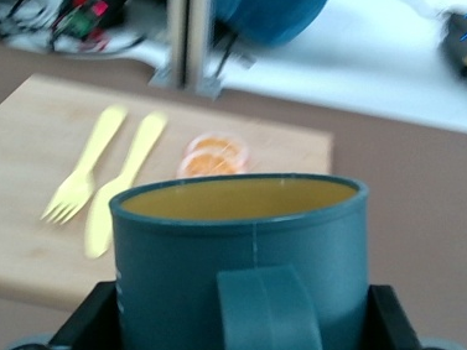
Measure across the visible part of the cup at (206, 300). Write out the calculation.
True size: about 6.4 cm
Opposite edges: (118, 302), (365, 299)
Size in pixels = sqrt((365 - 118)^2 + (302 - 299)^2) = 247 px
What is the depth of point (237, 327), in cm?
9.8
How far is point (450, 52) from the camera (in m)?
0.758
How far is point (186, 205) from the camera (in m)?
0.159
